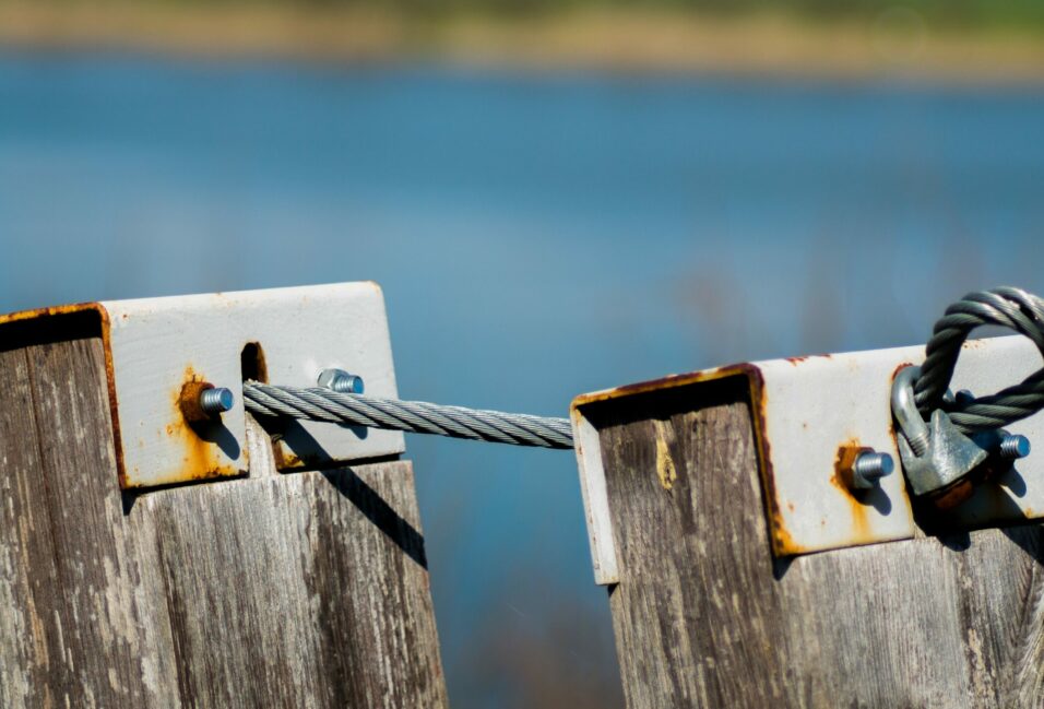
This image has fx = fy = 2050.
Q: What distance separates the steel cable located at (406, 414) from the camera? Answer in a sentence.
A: The camera's distance to the steel cable located at (406, 414) comes out to 142 cm.
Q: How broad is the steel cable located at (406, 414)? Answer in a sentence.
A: The span of the steel cable located at (406, 414) from edge to edge is 2 cm.
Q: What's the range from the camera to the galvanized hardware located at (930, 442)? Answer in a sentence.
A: From the lens, the galvanized hardware located at (930, 442) is about 116 cm away.
